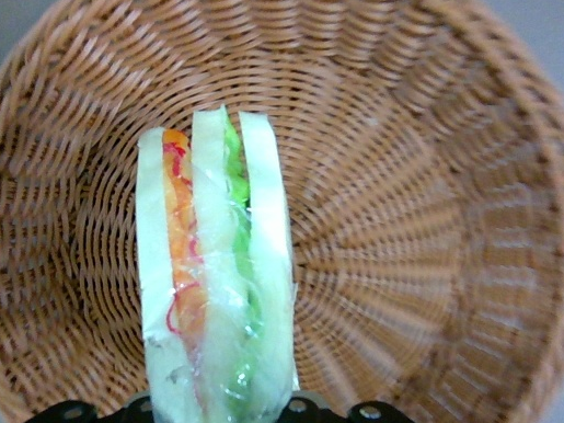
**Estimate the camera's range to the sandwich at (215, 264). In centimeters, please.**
11.7 centimetres

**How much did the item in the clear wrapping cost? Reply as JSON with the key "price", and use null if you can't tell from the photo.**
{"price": null}

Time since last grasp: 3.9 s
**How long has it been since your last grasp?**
It has been 3.9 seconds since my last grasp.

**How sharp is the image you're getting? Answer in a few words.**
Slightly soft and blurry.

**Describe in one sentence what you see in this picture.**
A wrapped sandwich with white bread and orange and green fillings is in a round brown wicker basket, with dark gripper parts at the bottom edge.

